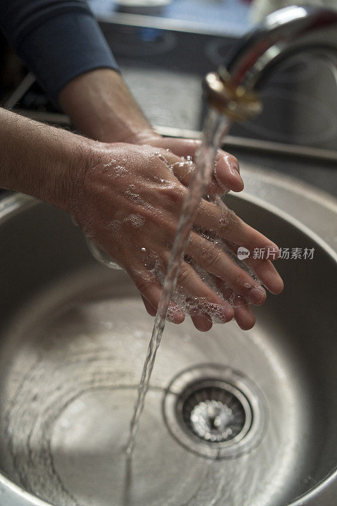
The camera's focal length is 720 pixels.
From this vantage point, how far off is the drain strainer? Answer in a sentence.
The drain strainer appears at a camera distance of 76.6 cm.

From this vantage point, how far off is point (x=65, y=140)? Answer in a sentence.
Point (x=65, y=140) appears at a camera distance of 69.9 cm.

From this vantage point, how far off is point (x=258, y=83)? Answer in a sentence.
Point (x=258, y=83) appears at a camera distance of 48.1 cm.

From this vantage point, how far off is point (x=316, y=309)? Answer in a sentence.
Point (x=316, y=309) appears at a camera distance of 74.8 cm.

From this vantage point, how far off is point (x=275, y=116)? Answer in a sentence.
Point (x=275, y=116) appears at a camera distance of 103.9 cm.

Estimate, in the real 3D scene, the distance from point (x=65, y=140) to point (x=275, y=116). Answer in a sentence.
From point (x=65, y=140) to point (x=275, y=116) it is 43.3 cm.

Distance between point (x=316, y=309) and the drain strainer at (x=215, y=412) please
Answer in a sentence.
The straight-line distance between point (x=316, y=309) and the drain strainer at (x=215, y=412) is 15.2 cm.

